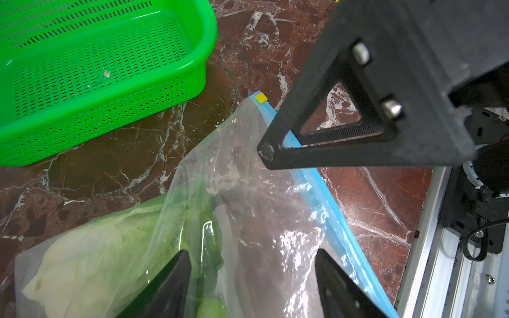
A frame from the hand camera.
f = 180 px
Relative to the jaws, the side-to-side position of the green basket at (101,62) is ten inches to the left.
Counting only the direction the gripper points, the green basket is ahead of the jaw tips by eleven inches.
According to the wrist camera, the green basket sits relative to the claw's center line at three inches up.
